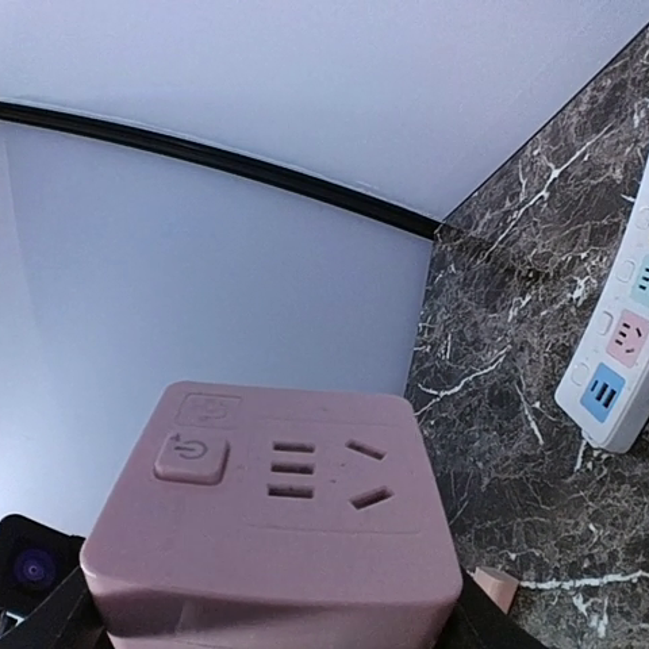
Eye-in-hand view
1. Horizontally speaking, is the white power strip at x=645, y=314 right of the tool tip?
Yes
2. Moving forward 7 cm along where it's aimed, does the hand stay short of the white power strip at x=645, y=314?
Yes
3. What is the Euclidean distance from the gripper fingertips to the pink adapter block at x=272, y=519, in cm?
Around 2.8 cm to the pink adapter block at x=272, y=519.
